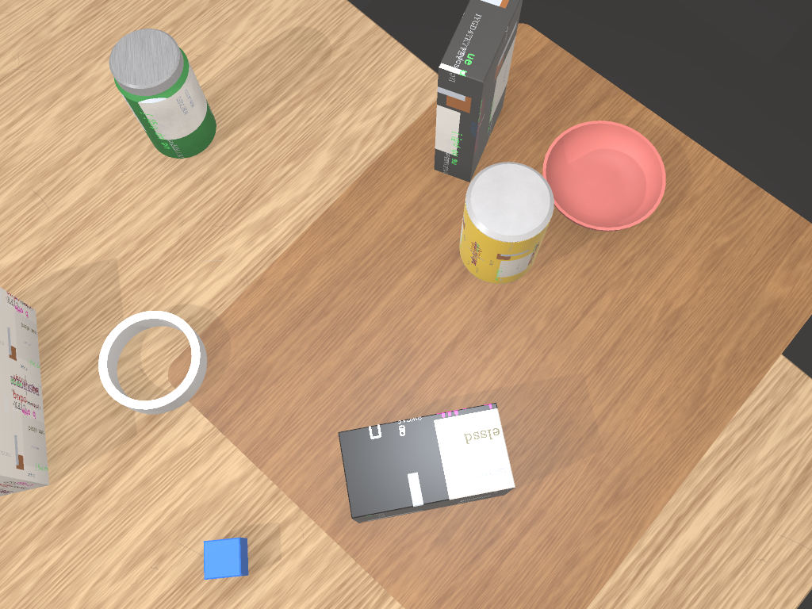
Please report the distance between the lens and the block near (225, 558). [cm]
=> About 63.3 cm.
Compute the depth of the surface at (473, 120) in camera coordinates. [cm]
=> About 66.4 cm.
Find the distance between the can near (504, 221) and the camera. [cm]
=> About 63.6 cm.
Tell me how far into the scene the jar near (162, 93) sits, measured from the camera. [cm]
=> About 68.1 cm.
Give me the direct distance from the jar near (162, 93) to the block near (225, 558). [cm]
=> About 40.3 cm.
